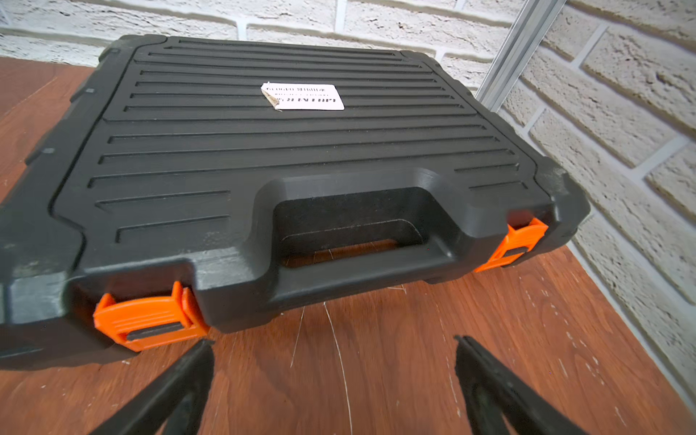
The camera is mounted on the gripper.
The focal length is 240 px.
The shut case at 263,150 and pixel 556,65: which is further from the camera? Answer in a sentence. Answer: Between the shut case at 263,150 and pixel 556,65, the one lying at greater depth is pixel 556,65.
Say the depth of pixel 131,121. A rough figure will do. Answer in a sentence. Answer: The distance from the camera to pixel 131,121 is 146 mm.
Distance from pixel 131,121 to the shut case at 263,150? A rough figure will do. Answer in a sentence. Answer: distance from the shut case at 263,150 to pixel 131,121 is roughly 81 mm
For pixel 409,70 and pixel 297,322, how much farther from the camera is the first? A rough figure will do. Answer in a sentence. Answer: Taking pixel 297,322 as the reference, pixel 409,70 is farther away by 105 mm.
